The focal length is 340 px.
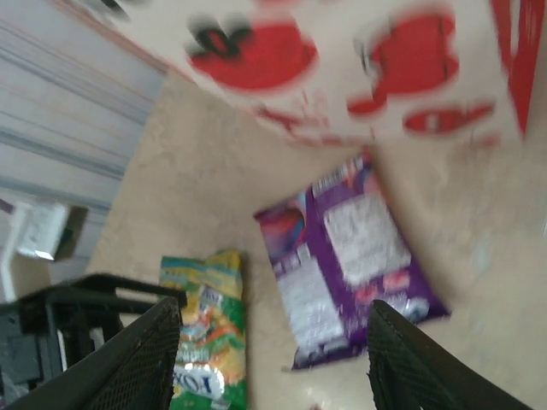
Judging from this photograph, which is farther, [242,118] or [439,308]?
[242,118]

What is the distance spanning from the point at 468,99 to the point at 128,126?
59.3cm

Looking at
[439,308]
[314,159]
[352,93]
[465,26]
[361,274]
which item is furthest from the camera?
[314,159]

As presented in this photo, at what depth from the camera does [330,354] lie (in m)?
0.256

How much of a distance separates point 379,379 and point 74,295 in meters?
0.195

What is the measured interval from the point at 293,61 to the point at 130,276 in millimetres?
444

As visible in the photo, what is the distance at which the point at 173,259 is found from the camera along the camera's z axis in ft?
1.321

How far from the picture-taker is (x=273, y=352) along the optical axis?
31.6 centimetres

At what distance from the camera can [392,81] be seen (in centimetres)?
17.1

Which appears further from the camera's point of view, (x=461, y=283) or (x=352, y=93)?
(x=461, y=283)

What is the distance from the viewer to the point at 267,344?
0.322 metres

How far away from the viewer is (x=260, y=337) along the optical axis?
0.329 metres

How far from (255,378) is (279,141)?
0.805 feet

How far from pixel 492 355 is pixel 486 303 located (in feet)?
0.106

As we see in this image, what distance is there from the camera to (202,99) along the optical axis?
1.615ft

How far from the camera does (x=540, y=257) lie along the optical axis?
8.37 inches

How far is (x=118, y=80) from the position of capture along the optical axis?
59.5 cm

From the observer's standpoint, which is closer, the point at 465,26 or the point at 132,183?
the point at 465,26

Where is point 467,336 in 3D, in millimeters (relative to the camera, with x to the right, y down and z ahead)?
(133, 90, 226)

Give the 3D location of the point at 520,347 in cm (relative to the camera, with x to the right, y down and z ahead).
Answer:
(15.5, 9.0, 20.8)

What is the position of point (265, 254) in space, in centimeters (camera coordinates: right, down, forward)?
(-0.6, 5.4, 35.1)

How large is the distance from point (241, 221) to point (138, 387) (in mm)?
313

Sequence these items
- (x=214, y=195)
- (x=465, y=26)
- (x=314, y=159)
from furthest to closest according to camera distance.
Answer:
(x=214, y=195) > (x=314, y=159) > (x=465, y=26)
